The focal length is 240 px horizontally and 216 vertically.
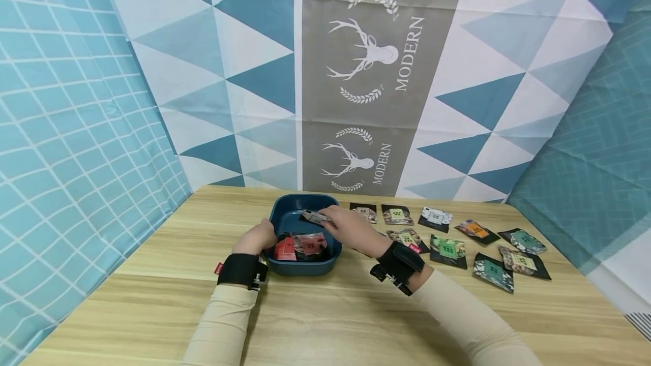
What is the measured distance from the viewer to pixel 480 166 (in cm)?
66.3

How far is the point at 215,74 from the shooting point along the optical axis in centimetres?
56.2

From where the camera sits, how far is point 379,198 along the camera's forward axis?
2.436 ft

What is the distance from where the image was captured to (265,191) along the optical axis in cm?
74.0

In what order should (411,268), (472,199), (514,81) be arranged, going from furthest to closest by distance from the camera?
(472,199) > (514,81) > (411,268)

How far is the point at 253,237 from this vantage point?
0.407m

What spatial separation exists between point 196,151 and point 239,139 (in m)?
0.134

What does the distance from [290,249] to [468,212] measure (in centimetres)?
52.5

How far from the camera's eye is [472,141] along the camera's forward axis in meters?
0.614

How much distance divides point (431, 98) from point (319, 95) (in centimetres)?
26.5

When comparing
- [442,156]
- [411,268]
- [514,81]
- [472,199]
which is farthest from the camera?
[472,199]

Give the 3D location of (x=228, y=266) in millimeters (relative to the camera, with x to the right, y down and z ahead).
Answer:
(-164, 149, 377)

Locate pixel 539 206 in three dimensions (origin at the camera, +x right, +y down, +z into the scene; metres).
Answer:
(0.578, 0.073, 0.654)

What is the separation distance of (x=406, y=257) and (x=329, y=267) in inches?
7.55

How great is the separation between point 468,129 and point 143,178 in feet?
2.648

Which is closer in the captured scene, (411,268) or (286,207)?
(411,268)

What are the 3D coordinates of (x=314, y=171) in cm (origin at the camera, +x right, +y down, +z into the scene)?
(-5.1, -3.9, 71.5)

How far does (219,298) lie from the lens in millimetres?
340

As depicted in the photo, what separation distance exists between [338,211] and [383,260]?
0.122 metres

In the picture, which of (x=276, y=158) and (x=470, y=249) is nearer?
(x=470, y=249)

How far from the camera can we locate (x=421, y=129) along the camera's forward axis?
0.611m

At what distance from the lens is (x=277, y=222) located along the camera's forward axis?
0.602m

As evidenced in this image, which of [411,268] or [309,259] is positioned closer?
[411,268]
